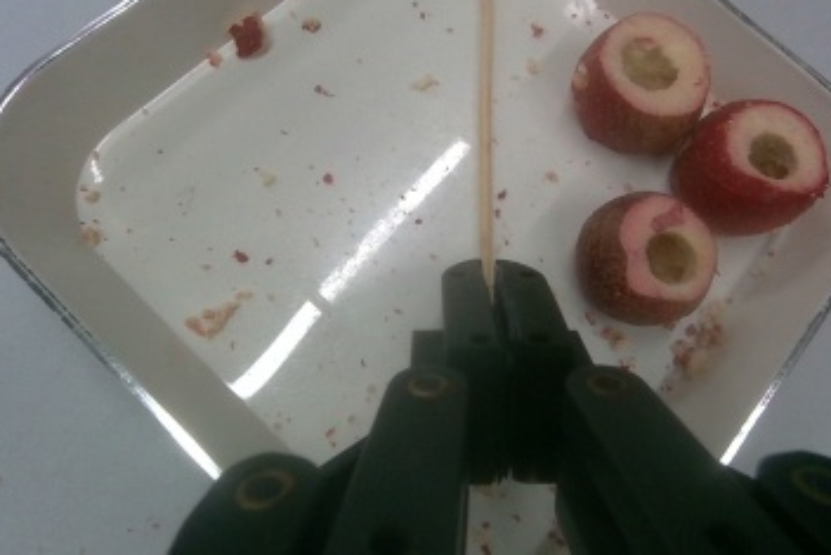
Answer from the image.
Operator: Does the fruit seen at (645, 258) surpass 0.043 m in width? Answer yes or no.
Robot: no
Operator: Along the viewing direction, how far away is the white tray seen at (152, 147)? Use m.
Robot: 0.115
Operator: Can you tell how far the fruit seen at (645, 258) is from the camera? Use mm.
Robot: 102
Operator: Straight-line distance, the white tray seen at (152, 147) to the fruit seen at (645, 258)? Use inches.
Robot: 4.3
